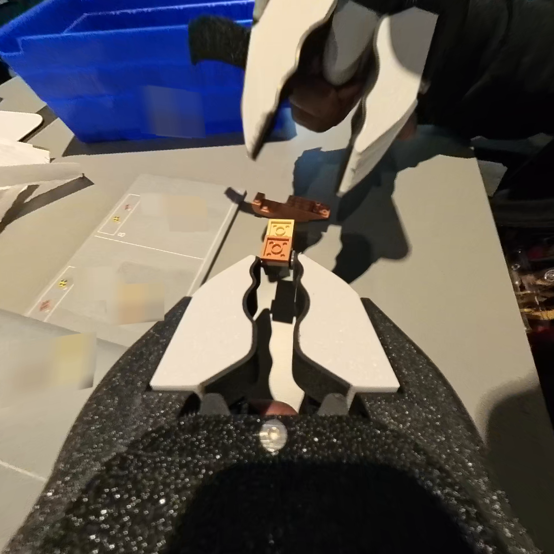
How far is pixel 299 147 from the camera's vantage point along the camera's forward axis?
0.287 metres

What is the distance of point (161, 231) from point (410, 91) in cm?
21.2

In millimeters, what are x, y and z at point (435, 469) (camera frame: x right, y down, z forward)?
(30, 37, 44)

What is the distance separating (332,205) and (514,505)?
0.233m

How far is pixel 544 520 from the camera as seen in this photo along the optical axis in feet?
0.388

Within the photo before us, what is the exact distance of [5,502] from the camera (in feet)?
0.365

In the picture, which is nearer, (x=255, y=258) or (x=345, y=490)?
(x=345, y=490)

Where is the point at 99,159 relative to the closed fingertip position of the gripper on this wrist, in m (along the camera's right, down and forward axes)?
(-0.221, -0.135, 0.147)

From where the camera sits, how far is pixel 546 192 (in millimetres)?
202

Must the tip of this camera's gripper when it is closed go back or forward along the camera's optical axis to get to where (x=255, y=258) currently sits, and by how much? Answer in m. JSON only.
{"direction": "back", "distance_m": 0.021}

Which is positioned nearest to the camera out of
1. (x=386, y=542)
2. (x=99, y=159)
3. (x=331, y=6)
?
(x=386, y=542)

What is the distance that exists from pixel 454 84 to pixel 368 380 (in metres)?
0.299

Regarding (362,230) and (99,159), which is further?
(99,159)

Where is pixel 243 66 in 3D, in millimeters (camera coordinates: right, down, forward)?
(-21, -135, 149)

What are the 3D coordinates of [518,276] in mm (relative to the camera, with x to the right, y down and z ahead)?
(199, 0, 192)

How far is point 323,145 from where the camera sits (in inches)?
11.29

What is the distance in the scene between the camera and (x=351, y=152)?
0.375 feet

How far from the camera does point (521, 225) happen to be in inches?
8.06

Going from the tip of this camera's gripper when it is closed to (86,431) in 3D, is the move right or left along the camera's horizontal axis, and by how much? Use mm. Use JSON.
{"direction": "left", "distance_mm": 43}

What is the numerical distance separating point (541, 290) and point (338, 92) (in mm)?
211

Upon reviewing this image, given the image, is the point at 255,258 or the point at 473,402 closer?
the point at 255,258

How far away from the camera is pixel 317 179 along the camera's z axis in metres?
0.257

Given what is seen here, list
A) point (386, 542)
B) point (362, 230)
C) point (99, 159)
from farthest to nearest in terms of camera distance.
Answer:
point (99, 159) > point (362, 230) > point (386, 542)

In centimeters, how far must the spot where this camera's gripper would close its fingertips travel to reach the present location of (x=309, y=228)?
9.2

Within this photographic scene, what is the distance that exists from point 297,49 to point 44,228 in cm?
28.0

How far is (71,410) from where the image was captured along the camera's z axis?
0.119m

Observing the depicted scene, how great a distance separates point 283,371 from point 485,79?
316mm
